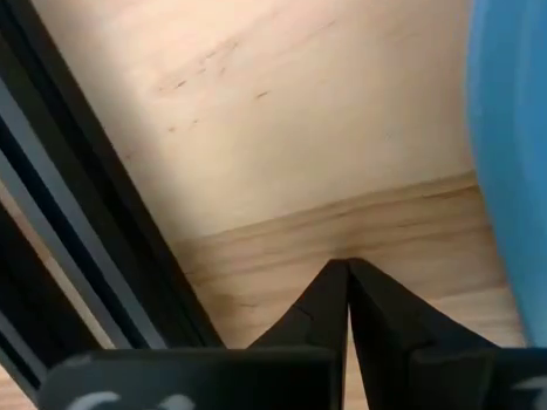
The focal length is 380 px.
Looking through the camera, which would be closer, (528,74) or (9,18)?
(528,74)

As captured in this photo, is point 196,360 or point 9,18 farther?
point 9,18

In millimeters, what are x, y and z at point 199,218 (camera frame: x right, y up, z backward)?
(-22, -4, -117)

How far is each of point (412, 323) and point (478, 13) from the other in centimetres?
6.7

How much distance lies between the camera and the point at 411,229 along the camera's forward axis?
3.96 inches

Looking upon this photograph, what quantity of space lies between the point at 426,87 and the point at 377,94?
1.2 centimetres

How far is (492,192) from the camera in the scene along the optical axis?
8.5cm

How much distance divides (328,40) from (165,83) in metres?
0.045

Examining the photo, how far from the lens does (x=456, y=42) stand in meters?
0.081

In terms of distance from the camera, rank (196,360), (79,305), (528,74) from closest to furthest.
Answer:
1. (196,360)
2. (528,74)
3. (79,305)

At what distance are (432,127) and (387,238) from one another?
0.033m

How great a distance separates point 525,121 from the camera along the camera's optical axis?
77 millimetres

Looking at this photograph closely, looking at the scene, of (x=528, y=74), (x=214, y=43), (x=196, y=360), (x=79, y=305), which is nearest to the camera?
(x=196, y=360)

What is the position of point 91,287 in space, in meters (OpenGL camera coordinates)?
(-0.054, -0.025, -0.120)

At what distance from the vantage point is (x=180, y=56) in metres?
0.101

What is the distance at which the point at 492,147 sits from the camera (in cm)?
8.2

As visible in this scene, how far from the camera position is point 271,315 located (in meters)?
0.124

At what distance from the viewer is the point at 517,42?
0.073m

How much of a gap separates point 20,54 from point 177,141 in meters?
0.042

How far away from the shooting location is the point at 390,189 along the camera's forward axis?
9.8cm

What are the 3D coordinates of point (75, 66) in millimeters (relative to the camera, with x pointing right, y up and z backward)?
(-53, 38, -109)

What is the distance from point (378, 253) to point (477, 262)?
0.088ft

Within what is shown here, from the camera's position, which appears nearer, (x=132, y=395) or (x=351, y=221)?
(x=132, y=395)
